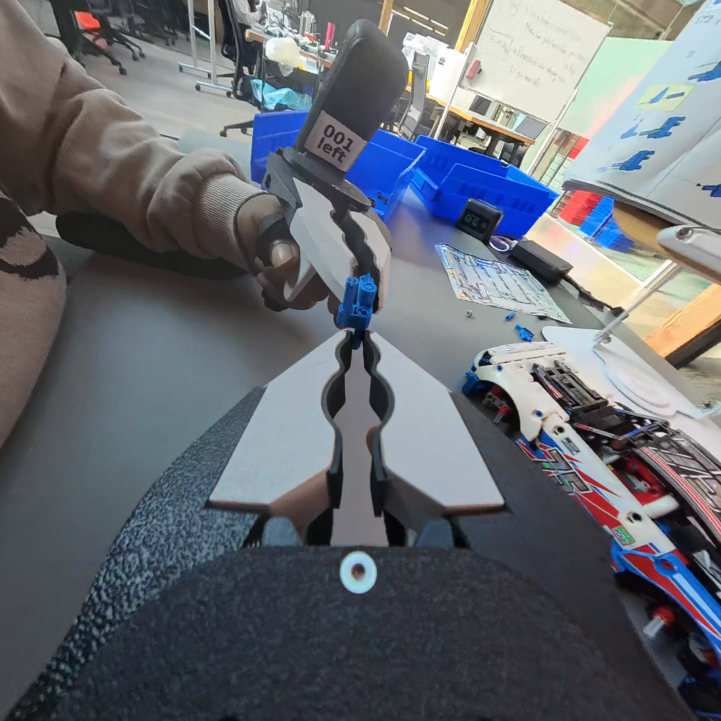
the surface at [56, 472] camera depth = 16.2 cm
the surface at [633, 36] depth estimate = 379.4 cm
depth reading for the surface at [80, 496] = 15.8 cm
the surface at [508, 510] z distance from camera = 6.3 cm
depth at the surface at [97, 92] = 26.1 cm
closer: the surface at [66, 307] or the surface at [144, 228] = The surface at [66, 307]
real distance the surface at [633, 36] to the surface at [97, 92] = 636.2 cm
